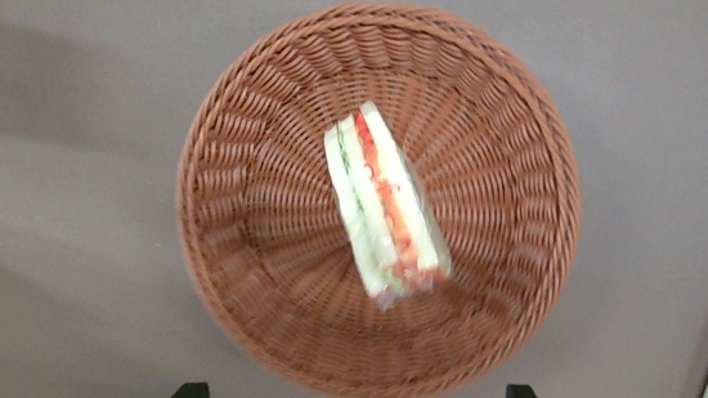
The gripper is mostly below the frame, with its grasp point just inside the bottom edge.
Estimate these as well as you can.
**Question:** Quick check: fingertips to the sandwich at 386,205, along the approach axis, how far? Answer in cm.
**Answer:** 15.5 centimetres

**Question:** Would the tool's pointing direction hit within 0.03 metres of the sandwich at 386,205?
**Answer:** No

